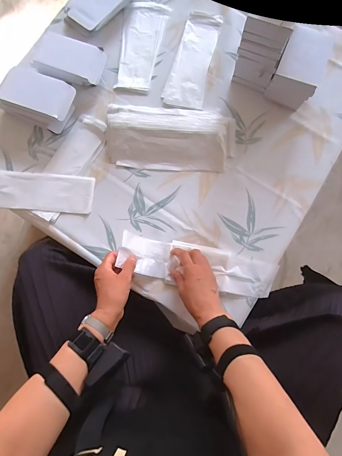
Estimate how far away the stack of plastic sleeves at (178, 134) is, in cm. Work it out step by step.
Endpoints: (106, 135), (234, 144)
Actual span ≈ 29.5 cm
Span in pixels = √((234 − 106)² + (144 − 135)²) = 128 px
Focal length ≈ 290 px
Distance = focal length × actual span / span in pixels = 290 × 29.5 / 128 = 66.8 cm
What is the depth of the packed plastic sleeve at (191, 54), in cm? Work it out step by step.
Endpoints: (202, 12), (178, 108)
Actual span ≈ 24.4 cm
Span in pixels = √((202 − 178)² + (108 − 12)²) = 99 px
Distance = focal length × actual span / span in pixels = 290 × 24.4 / 99 = 71.5 cm
